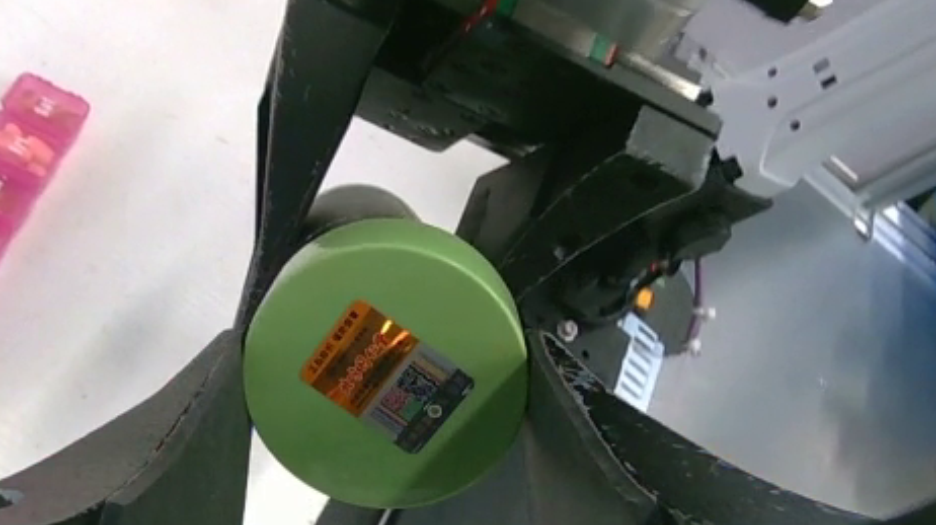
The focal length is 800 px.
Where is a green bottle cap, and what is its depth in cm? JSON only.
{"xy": [383, 363], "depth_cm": 13.4}
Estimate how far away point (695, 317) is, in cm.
60.6
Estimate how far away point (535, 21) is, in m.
0.167
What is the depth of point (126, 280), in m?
0.419
